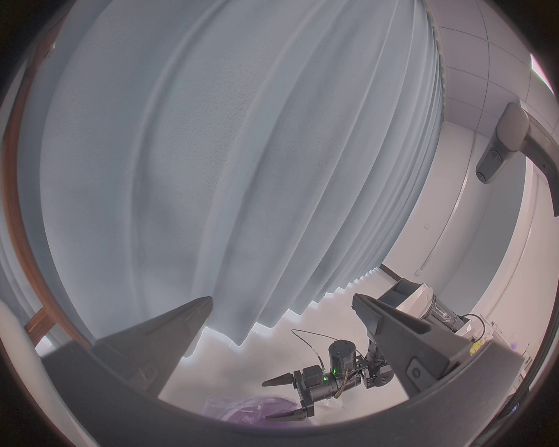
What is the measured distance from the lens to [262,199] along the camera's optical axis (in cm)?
32.3

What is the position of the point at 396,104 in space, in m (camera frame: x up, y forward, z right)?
(0.363, 0.305, 0.353)

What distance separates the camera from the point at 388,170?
49.3 cm

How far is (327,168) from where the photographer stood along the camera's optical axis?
0.279 m

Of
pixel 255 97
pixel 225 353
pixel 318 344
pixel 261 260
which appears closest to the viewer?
pixel 255 97

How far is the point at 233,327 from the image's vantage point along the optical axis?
0.444 m

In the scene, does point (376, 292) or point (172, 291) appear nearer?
point (172, 291)

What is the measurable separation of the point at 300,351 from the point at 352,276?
0.753 metres

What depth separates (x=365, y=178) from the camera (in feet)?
1.265

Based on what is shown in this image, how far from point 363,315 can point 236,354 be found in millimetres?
609

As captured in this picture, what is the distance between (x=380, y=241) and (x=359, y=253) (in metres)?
0.417

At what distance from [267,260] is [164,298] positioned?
24.9 cm

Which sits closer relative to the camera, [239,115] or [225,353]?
[239,115]

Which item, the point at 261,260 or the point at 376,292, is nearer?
the point at 261,260

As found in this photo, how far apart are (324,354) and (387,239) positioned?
1237 millimetres

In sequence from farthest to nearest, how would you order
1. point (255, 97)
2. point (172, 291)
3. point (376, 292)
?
point (376, 292)
point (172, 291)
point (255, 97)

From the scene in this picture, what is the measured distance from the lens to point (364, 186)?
507 mm

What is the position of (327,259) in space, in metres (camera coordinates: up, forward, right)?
(-0.152, 0.621, 0.204)

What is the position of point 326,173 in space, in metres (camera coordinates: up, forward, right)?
(0.100, 0.283, 0.092)

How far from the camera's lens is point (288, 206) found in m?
0.316

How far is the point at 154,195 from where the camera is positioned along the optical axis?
0.189 metres

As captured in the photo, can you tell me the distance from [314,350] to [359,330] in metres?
0.401

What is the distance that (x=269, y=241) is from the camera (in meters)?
0.344
